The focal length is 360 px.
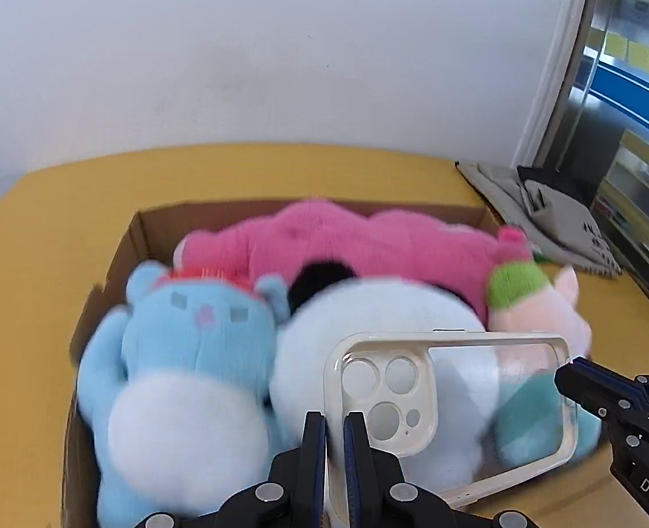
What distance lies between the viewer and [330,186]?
2.036 ft

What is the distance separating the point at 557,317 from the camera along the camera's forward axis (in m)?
0.233

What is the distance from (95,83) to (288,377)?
774 millimetres

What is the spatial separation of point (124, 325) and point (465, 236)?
294 millimetres

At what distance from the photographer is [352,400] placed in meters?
0.125

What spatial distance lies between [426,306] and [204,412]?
0.143 m

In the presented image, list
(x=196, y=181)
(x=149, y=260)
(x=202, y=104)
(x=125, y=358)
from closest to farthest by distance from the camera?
(x=125, y=358) → (x=149, y=260) → (x=196, y=181) → (x=202, y=104)

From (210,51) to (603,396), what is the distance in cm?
79.3

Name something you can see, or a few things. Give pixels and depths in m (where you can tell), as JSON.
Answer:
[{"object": "cardboard box", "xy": [127, 254], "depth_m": 0.317}, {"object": "clear phone case", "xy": [457, 410]}]

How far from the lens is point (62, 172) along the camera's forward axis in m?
0.634

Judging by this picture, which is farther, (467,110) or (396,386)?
(467,110)

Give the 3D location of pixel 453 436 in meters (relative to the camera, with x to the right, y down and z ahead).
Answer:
(0.081, 0.104, 0.190)

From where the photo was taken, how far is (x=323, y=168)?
67.8 cm

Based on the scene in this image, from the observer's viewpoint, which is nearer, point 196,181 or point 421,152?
point 196,181

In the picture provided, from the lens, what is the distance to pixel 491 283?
27.2 centimetres

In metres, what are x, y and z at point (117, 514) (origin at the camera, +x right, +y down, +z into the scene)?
(-0.126, 0.140, 0.144)

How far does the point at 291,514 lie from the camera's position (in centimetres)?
6.4

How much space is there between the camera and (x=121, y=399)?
0.171 meters
